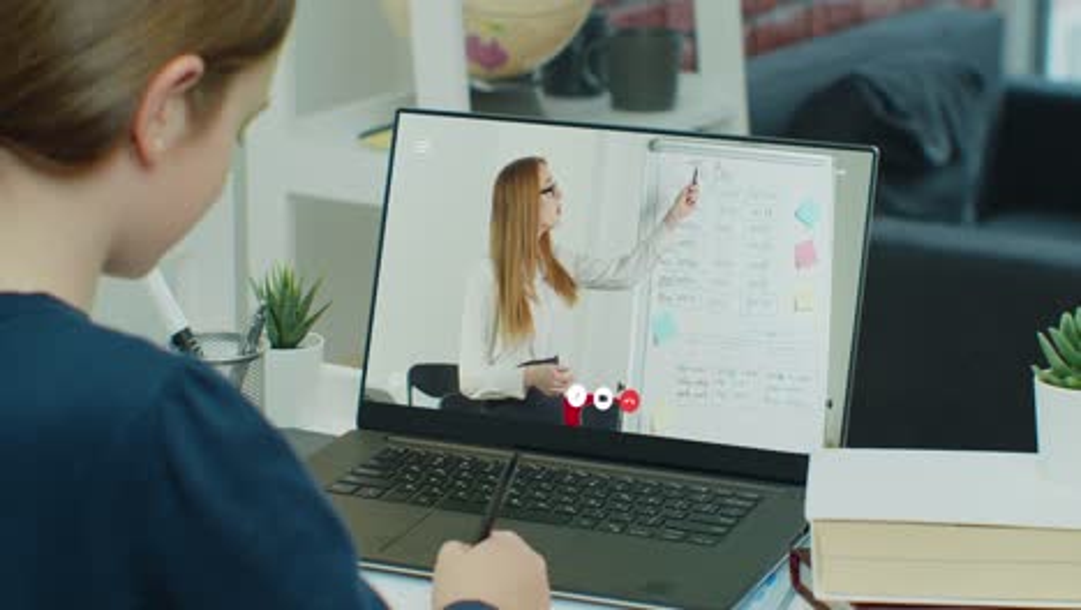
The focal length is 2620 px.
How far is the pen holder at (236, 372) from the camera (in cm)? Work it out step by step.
Opposite edges: (195, 334), (262, 392)
Physical span ≈ 6.6 cm
Apparent span = √((262 - 195)² + (392 - 334)²) = 89 px
Depth = focal length × physical span / apparent span = 2620 × 6.6 / 89 = 194.3 cm
